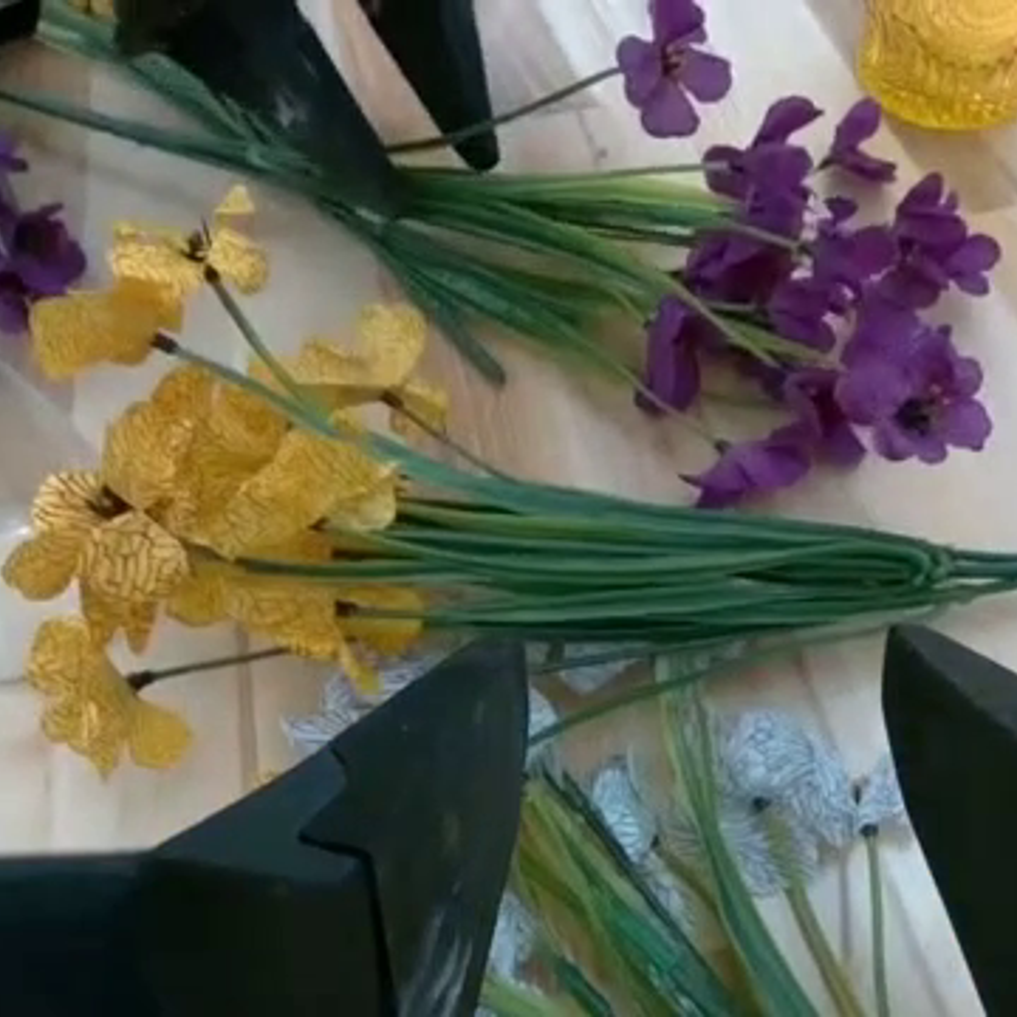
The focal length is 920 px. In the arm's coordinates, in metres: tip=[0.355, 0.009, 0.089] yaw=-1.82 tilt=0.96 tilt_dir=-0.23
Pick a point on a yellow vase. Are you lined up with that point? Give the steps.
Yellow vase: pixel (953, 52)
Going straight down, the gripper lands at: (683, 858)
Offset right in the picture ~ 0.097 m
Offset up in the picture ~ 0.243 m
Picture right, in the arm's axes = (cos(yaw), sin(yaw)) = (cos(-1.82), sin(-1.82)) = (-0.247, -0.969)
Picture up, in the arm's axes = (-sin(yaw), cos(yaw)) = (0.969, -0.247)
Move = offset right * picture right + offset up * picture up = 0.097 * (-0.247, -0.969) + 0.243 * (0.969, -0.247) = (0.212, -0.154) m
Goal = tip + move = (0.355, 0.009) + (0.212, -0.154) = (0.567, -0.145) m
Distance to move = sqrt(0.212**2 + (-0.154)**2) = 0.262 m
Lined up (within 0.02 m)? 0.262 >= 0.02, so no
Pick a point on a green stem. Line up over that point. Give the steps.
Green stem: pixel (589, 83)
Going straight down, the gripper lands at: (683, 858)
Offset right in the picture ~ -0.022 m
Offset up in the picture ~ 0.249 m
Picture right, in the arm's axes = (cos(yaw), sin(yaw)) = (cos(-1.82), sin(-1.82)) = (-0.247, -0.969)
Picture up, in the arm's axes = (-sin(yaw), cos(yaw)) = (0.969, -0.247)
Move = offset right * picture right + offset up * picture up = -0.022 * (-0.247, -0.969) + 0.249 * (0.969, -0.247) = (0.247, -0.040) m
Goal = tip + move = (0.355, 0.009) + (0.247, -0.040) = (0.602, -0.031) m
Distance to move = sqrt(0.247**2 + (-0.040)**2) = 0.250 m
Lined up to begin with (within 0.02 m)? 0.250 >= 0.02, so no
